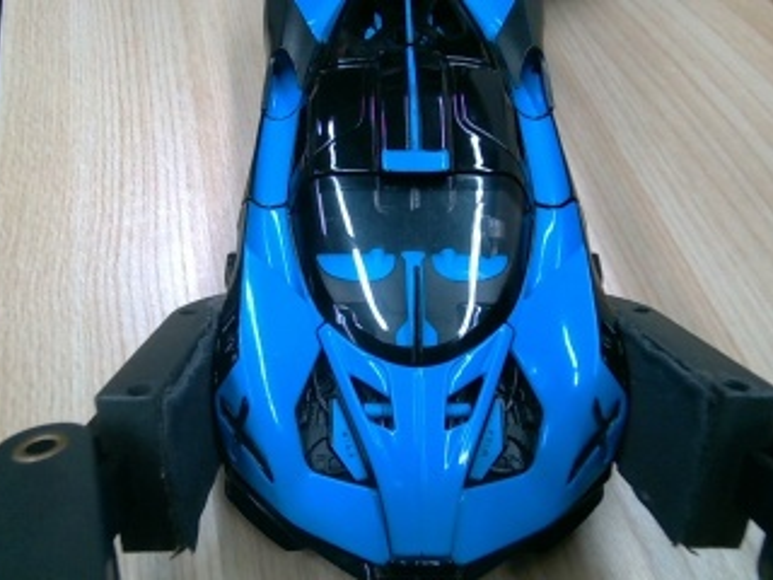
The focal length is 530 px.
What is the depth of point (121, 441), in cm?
6.3
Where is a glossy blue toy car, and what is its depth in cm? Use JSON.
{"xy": [421, 392], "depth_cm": 7.1}
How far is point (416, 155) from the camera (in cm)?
7.9
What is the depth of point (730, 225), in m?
0.123
